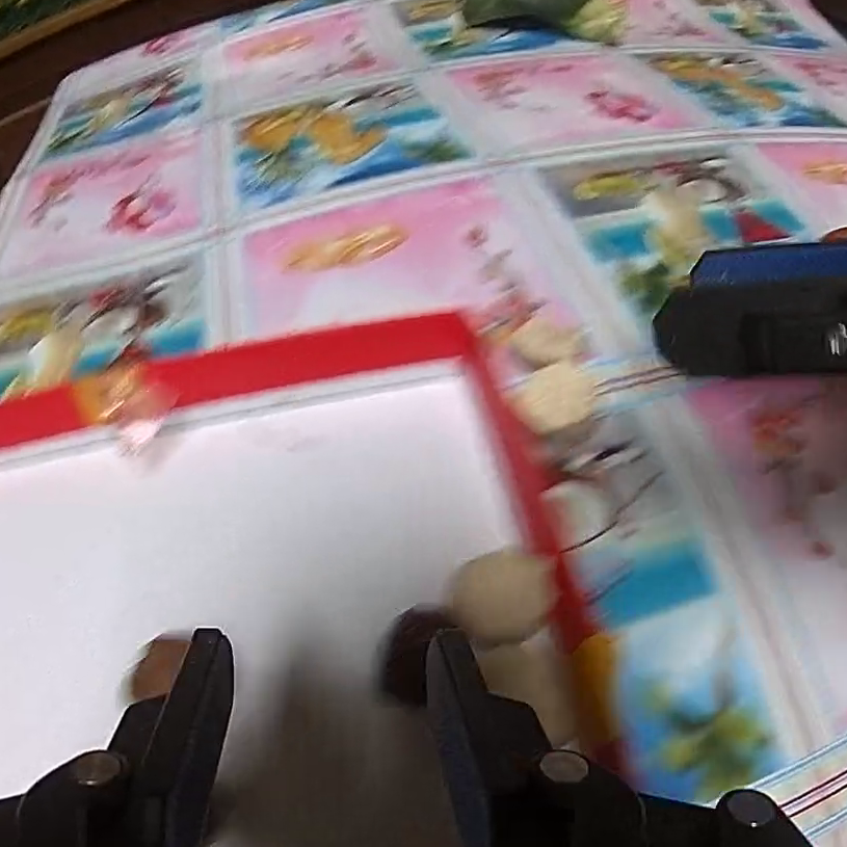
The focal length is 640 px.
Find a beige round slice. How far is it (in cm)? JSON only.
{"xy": [501, 600], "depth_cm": 15.0}
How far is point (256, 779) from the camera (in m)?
0.150
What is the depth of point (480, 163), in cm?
28.8
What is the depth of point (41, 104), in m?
1.026
